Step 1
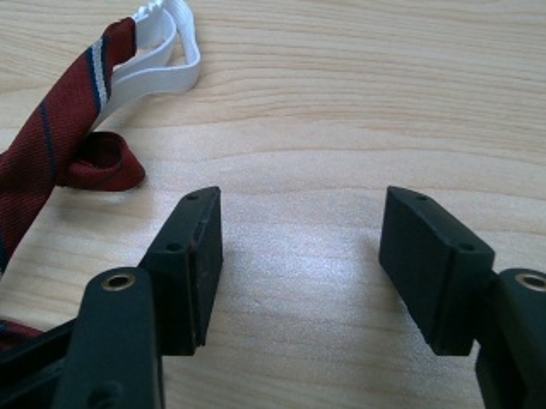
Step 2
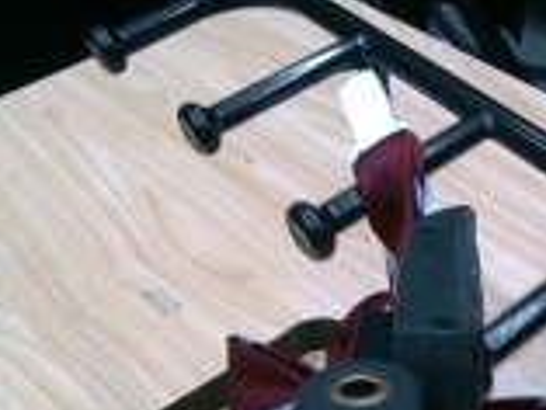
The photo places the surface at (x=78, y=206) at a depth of 46.1cm.
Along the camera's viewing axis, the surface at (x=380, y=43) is 18.9cm out.
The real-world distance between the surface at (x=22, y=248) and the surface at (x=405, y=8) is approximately 124.4cm.
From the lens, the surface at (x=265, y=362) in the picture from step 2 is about 24.7cm away.
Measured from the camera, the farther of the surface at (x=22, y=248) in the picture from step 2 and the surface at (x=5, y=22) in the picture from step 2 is the surface at (x=5, y=22) in the picture from step 2.
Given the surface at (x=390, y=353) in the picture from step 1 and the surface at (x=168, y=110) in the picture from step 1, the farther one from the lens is the surface at (x=168, y=110) in the picture from step 1.
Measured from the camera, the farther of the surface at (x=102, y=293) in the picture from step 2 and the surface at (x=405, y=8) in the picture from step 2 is the surface at (x=405, y=8) in the picture from step 2.
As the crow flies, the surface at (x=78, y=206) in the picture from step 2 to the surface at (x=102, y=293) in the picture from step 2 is 7.2cm.
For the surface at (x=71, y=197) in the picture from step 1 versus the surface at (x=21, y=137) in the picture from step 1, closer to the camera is the surface at (x=21, y=137) in the picture from step 1.
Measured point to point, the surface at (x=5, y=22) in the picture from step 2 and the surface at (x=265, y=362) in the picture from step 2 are 100.4cm apart.
